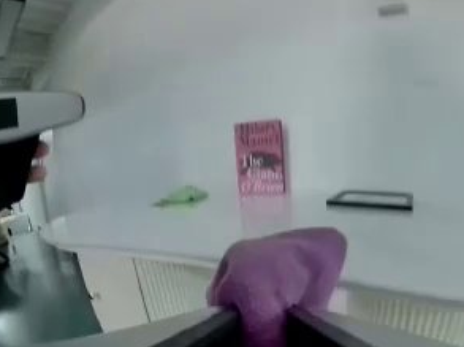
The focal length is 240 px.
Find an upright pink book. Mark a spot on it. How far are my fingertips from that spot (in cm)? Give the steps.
Where the fingertips would meet: at (247, 305), depth ≈ 10.7 cm
Upright pink book: at (263, 159), depth ≈ 76.3 cm
Ahead = object depth - fingertip depth = 76.3 - 10.7 = 65.6 cm
Right of the fingertips ≈ 1.0 cm
Down from the fingertips ≈ -16.4 cm
Total distance = sqrt(ahead^2 + right^2 + down^2) = sqrt(65.6^2 + 1.0^2 + (-16.4)^2) = 67.6 cm
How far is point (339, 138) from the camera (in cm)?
69.5
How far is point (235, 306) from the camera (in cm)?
10.2
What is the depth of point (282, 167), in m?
0.75
